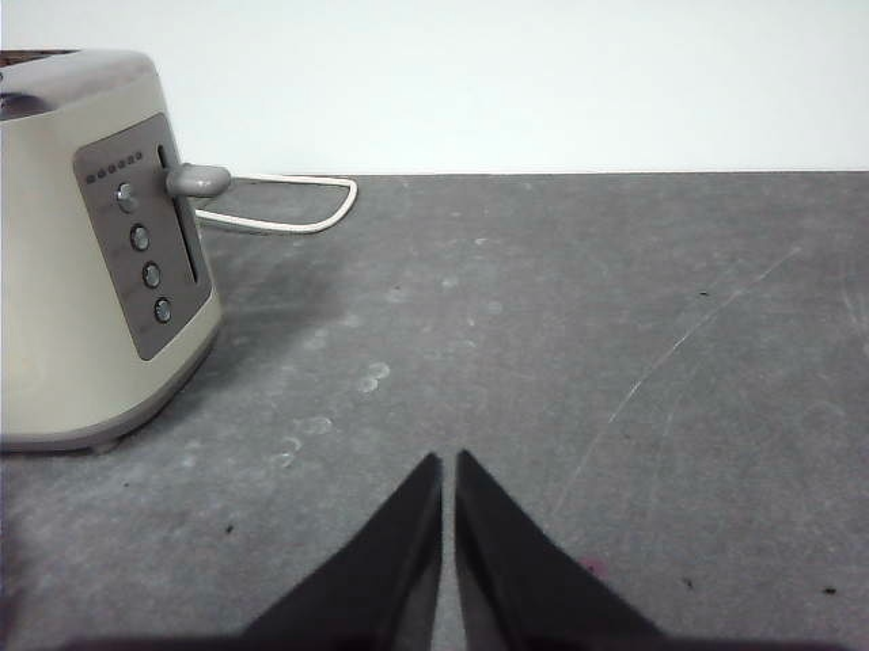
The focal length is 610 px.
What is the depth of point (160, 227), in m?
0.329
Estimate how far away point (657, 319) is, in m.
0.427
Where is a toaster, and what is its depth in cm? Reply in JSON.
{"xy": [113, 305], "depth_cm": 29.8}
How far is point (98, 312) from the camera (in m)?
0.293
